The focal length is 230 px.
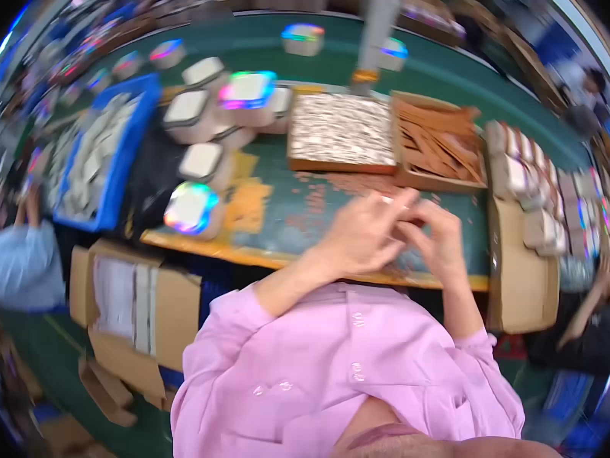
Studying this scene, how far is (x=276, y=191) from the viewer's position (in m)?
0.45

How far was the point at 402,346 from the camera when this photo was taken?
0.769 ft

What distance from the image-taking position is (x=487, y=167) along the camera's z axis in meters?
0.39

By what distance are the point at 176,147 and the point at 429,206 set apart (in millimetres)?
458

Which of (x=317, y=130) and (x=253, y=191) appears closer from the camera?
(x=317, y=130)

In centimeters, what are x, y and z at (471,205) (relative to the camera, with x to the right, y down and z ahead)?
(37.4, -5.4, 42.8)

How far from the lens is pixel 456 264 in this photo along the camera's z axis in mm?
261

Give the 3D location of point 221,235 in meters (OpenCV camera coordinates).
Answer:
(-0.159, 0.012, 0.429)

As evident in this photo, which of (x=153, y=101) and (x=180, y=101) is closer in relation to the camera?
(x=180, y=101)

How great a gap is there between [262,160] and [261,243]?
168 millimetres

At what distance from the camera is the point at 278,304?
0.988 feet

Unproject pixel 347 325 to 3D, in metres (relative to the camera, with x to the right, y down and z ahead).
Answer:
(0.054, 0.123, 0.277)

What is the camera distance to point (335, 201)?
434mm

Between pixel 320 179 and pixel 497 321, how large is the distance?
479mm

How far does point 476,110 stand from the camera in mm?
367

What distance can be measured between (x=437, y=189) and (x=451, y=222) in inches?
8.22

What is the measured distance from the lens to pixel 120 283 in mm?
616

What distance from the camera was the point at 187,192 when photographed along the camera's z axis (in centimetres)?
37.3

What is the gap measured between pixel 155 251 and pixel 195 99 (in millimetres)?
477

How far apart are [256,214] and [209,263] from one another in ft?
1.51
